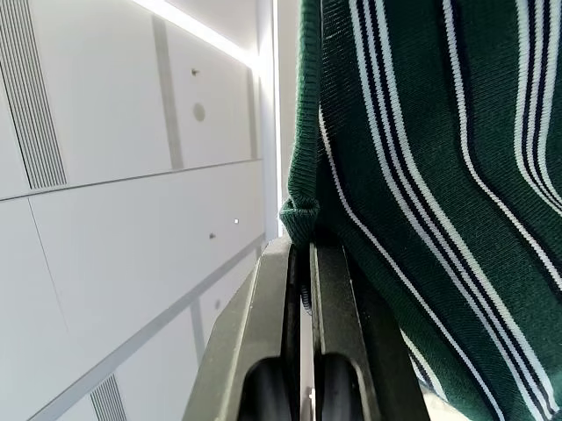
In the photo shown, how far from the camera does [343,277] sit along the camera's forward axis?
68 mm

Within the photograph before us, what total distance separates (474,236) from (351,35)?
0.079 m

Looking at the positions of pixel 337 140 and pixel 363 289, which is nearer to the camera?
pixel 363 289

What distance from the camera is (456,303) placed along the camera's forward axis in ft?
0.317

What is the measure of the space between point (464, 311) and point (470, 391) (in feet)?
0.104

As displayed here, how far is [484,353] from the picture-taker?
0.316 ft

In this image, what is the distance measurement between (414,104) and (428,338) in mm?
84

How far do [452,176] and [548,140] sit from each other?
3.9 centimetres

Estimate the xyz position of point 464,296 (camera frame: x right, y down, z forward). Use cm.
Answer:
(6.3, 2.5, 9.6)

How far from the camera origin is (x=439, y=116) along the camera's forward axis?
92 millimetres

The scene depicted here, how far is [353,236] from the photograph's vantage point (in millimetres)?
98

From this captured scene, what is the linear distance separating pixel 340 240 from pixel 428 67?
0.065 m

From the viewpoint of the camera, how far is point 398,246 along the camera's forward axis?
98mm

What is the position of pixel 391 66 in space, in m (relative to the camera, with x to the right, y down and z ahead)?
(0.033, -0.051, 0.086)

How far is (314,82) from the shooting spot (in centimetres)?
6.9

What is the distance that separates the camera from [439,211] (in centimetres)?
9.4

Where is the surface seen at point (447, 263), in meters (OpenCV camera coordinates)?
(0.057, 0.014, 0.096)

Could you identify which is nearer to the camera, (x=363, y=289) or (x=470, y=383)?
(x=363, y=289)

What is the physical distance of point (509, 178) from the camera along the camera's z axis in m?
0.095

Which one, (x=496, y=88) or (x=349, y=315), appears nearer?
(x=349, y=315)

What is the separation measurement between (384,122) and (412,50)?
23 mm
